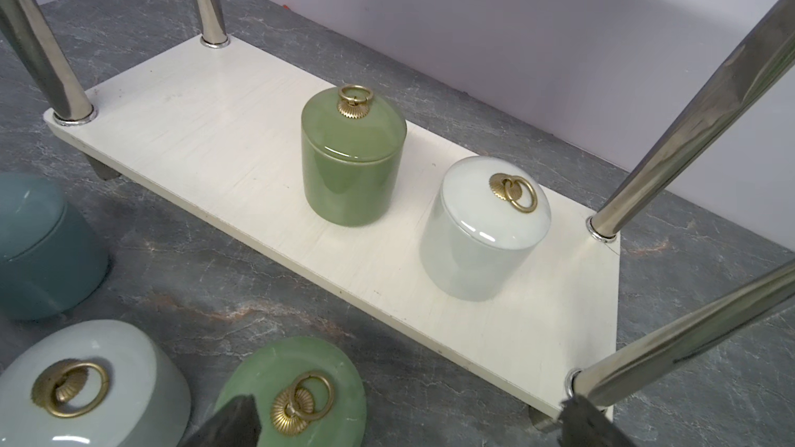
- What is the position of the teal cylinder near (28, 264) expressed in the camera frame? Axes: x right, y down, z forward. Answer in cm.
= -24.4, 2.8, 22.9
